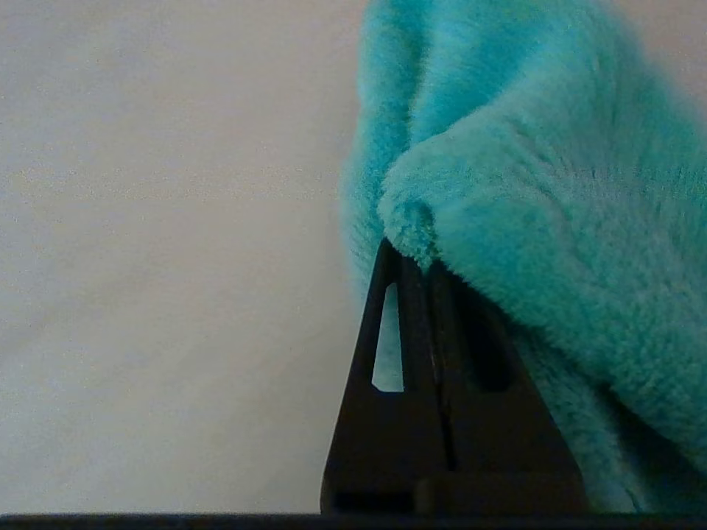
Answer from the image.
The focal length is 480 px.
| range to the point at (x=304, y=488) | 13 centimetres. |
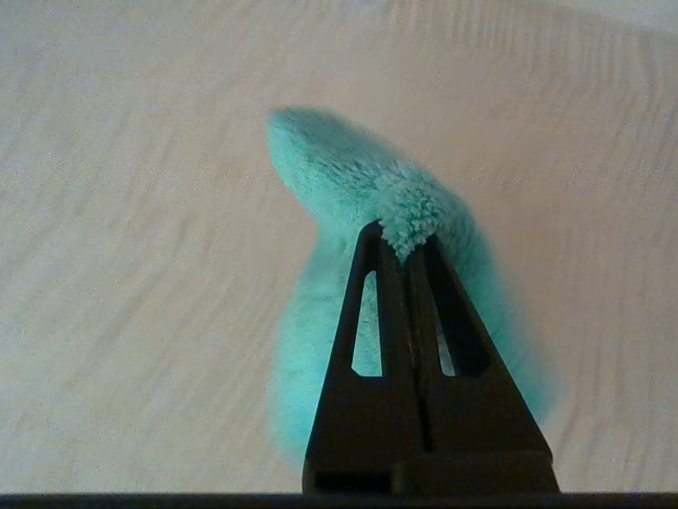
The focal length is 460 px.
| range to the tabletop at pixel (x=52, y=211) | 37 centimetres. |
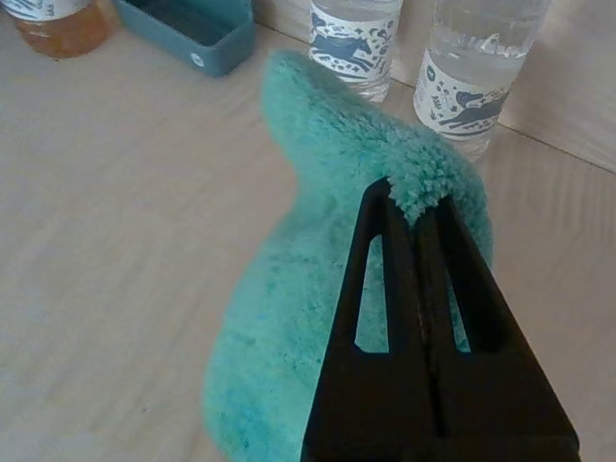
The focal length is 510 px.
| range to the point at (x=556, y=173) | 38 centimetres. |
